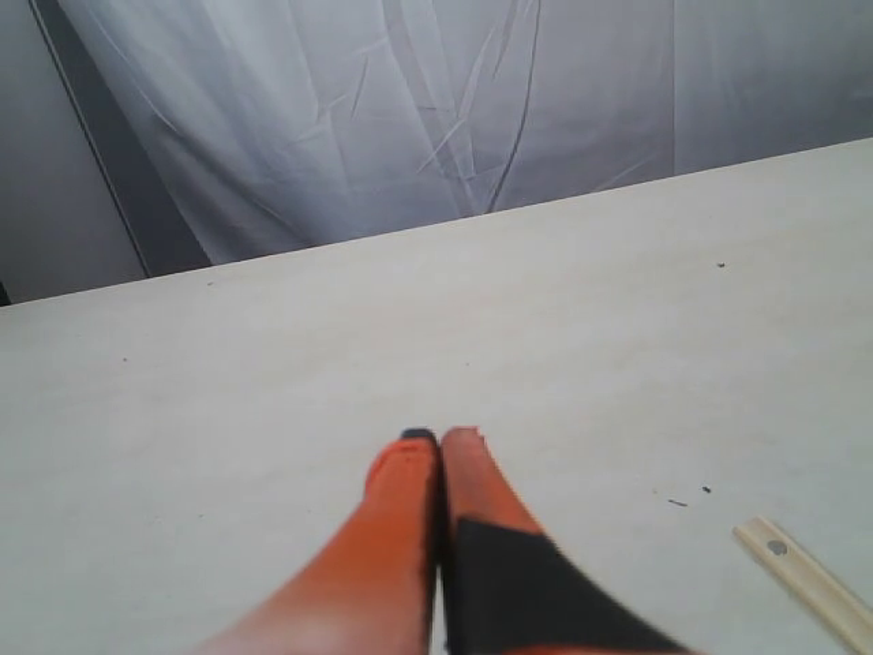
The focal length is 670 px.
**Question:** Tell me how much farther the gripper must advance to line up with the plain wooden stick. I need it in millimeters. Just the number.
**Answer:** 114

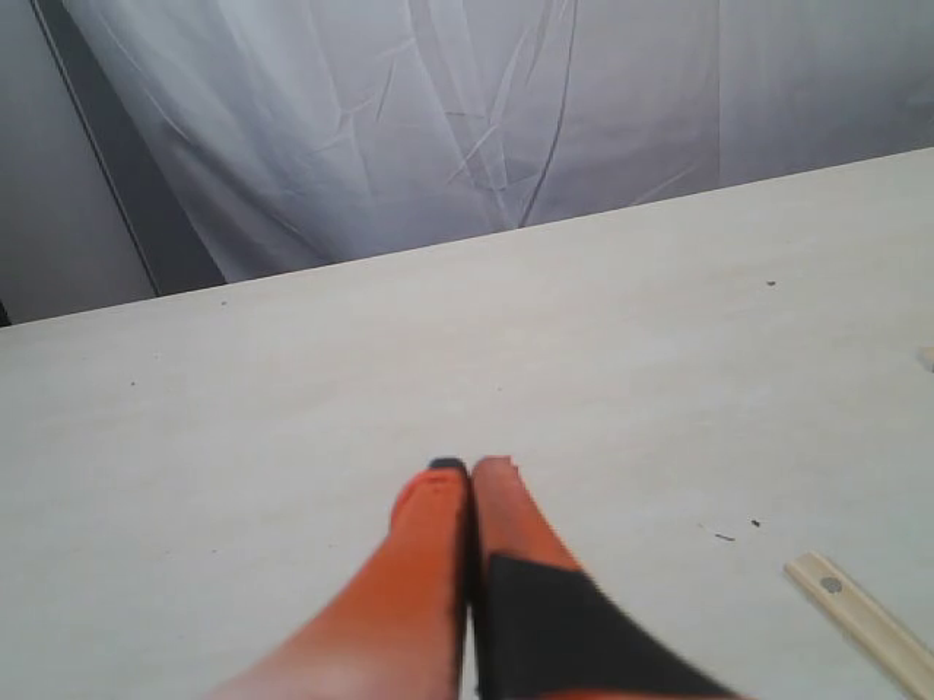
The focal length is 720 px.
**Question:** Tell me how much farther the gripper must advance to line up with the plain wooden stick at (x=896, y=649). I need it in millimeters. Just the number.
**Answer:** 115

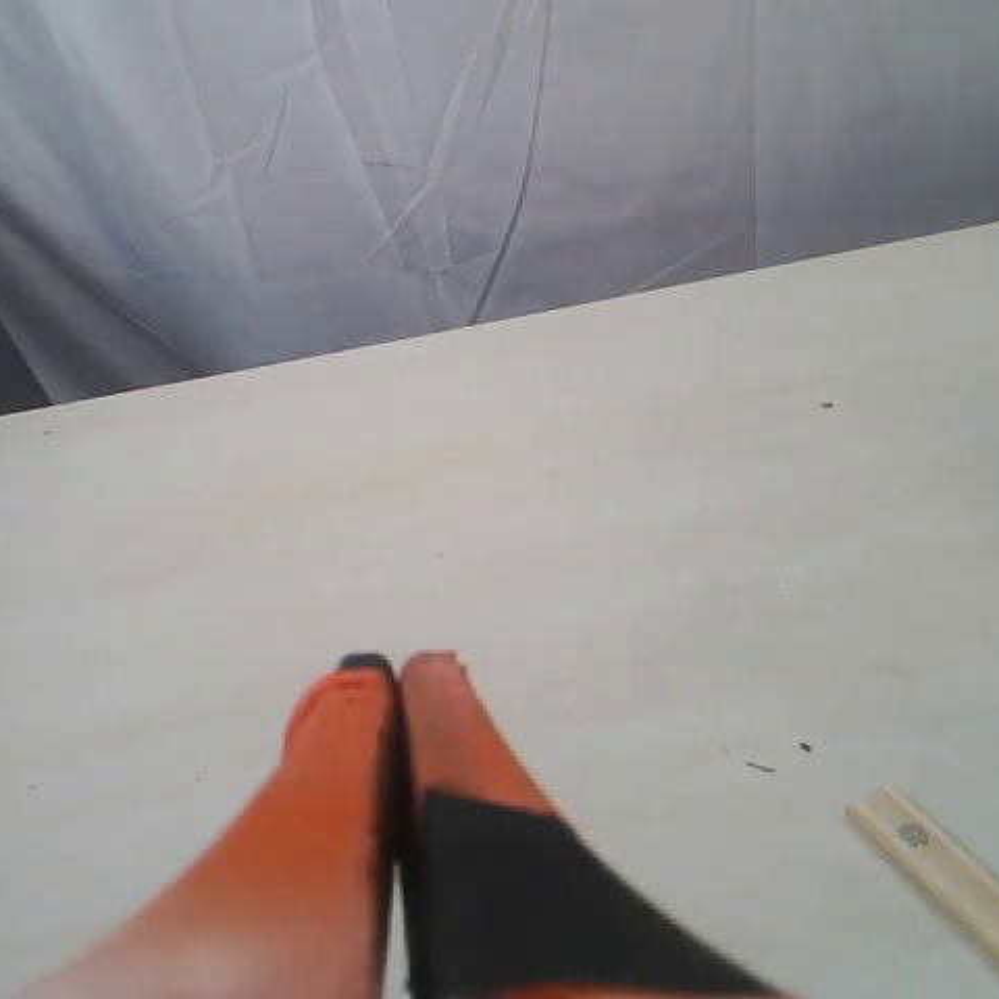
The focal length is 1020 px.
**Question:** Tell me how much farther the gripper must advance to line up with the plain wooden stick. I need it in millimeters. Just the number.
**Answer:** 146

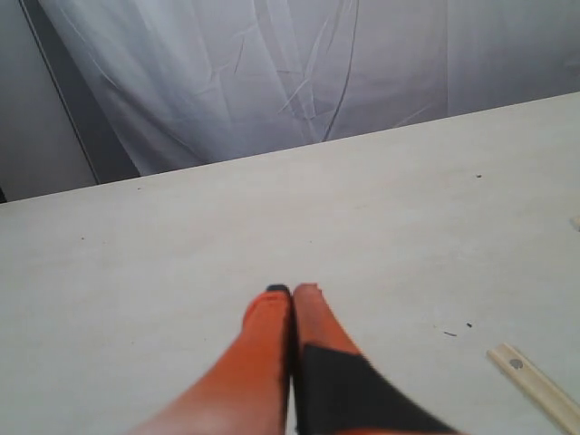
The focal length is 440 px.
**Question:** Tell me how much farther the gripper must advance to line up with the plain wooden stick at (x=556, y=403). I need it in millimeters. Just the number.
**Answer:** 115

